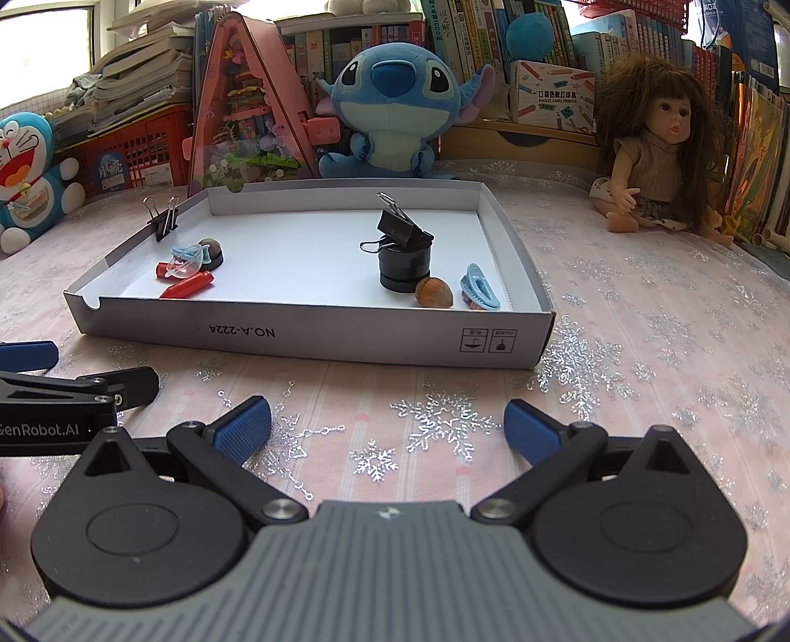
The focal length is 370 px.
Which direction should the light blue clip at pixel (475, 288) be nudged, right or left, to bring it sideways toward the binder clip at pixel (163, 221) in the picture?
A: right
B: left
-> B: left
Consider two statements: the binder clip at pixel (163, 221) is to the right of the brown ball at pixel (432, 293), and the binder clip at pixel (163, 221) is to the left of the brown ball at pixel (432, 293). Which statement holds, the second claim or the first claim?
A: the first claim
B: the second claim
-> B: the second claim
